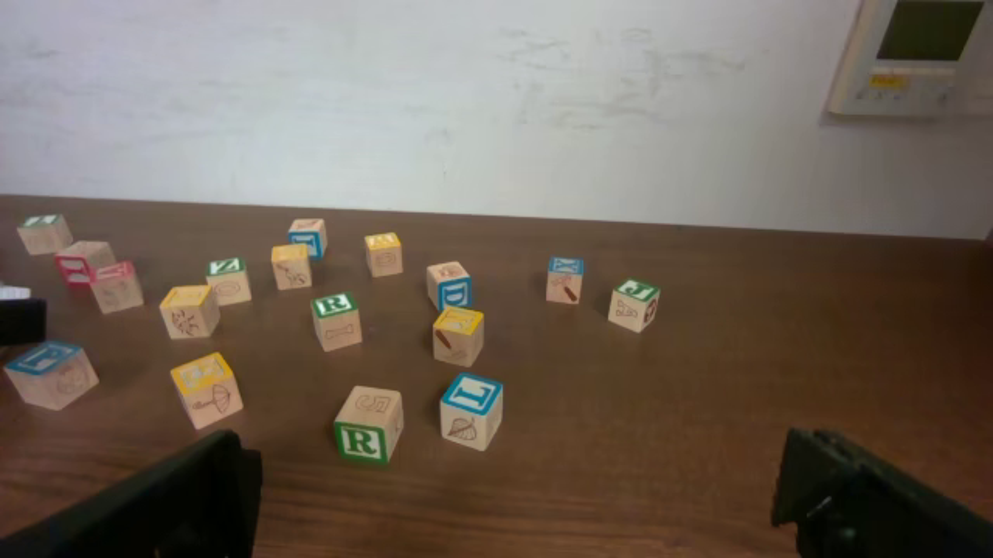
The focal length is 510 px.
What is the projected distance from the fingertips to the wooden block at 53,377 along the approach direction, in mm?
192 millimetres

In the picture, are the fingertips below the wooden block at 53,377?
yes

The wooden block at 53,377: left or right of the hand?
left

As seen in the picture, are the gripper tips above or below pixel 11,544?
above

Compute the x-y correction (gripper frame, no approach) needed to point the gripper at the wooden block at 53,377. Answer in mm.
left 284 millimetres; down 121 millimetres

